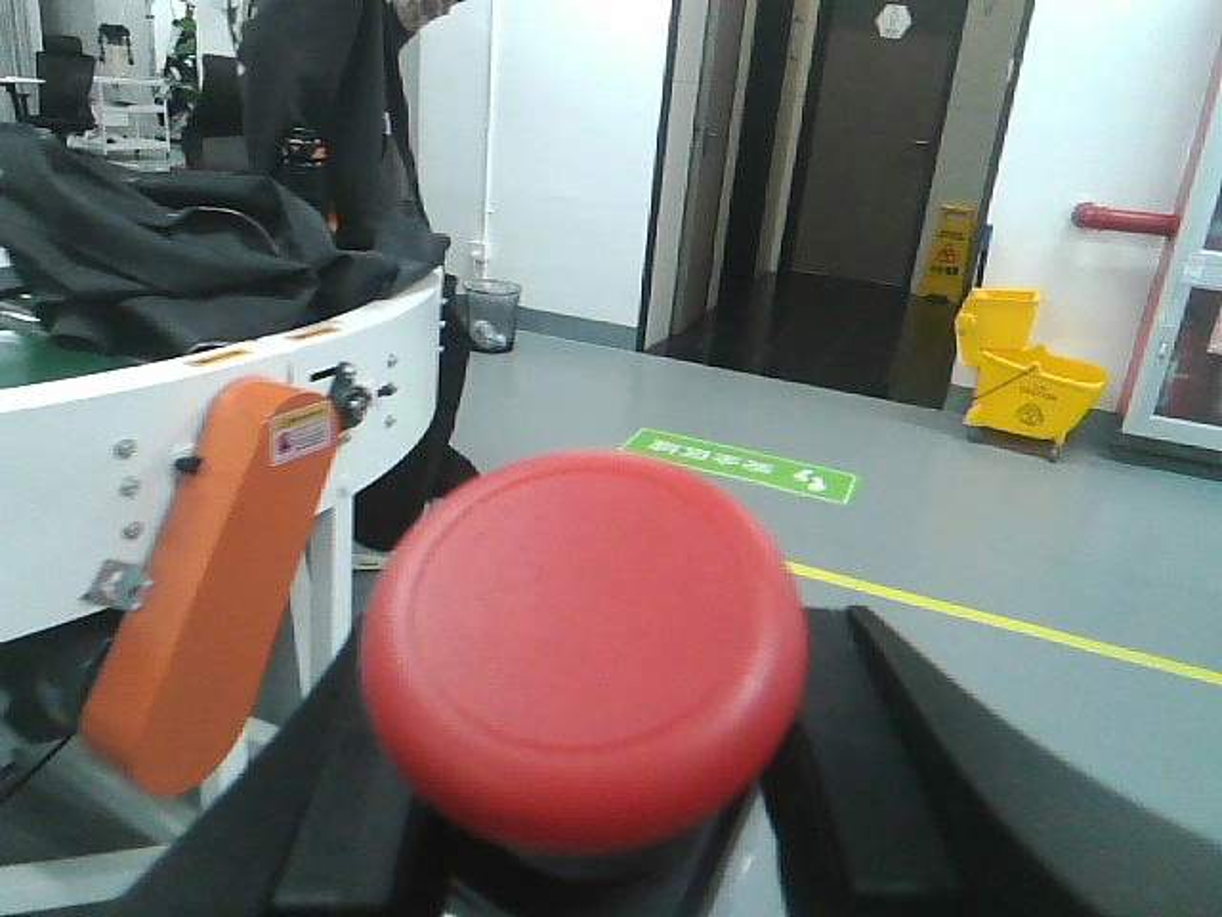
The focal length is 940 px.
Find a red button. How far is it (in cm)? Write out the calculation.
Pixel: (583, 644)
Edge pixels: (363, 653), (806, 653)
Apparent size = 806 - 363 = 443 px
Real size ~ 3.6 cm
Depth = focal length * real size / apparent size = 940 * 3.6 / 443 = 7.6 cm
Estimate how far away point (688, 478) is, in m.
0.089
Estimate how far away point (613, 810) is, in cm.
6.8
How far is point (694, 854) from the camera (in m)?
0.089
